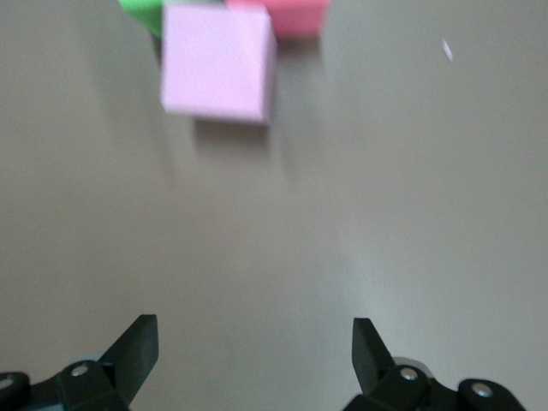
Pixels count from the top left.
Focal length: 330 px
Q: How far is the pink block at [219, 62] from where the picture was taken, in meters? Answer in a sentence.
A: Relative to the camera, the pink block at [219, 62] sits at a depth of 0.193 meters.
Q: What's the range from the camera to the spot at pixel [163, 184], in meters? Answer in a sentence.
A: The spot at pixel [163, 184] lies at roughly 0.271 meters from the camera.
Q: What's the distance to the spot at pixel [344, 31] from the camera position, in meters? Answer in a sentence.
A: The camera sees the spot at pixel [344, 31] at a depth of 0.243 meters.
